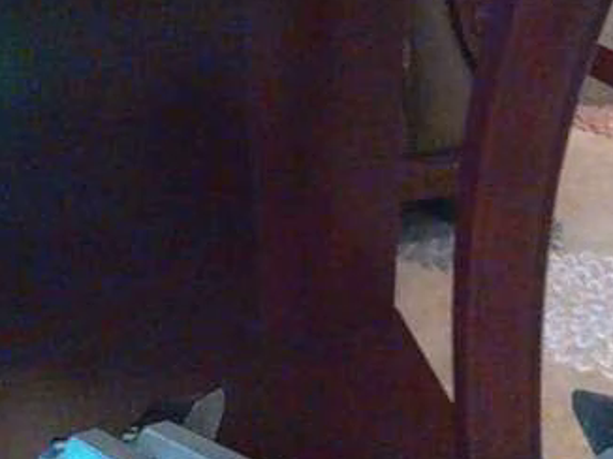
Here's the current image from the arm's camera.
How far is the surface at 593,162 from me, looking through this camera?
Close to 1592 millimeters.
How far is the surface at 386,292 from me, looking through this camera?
Close to 957 millimeters.
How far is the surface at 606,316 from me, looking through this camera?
Close to 1112 millimeters.
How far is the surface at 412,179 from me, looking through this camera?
Close to 1310 millimeters.
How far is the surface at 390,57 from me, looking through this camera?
Close to 802 millimeters.
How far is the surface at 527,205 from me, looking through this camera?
Close to 518 millimeters.
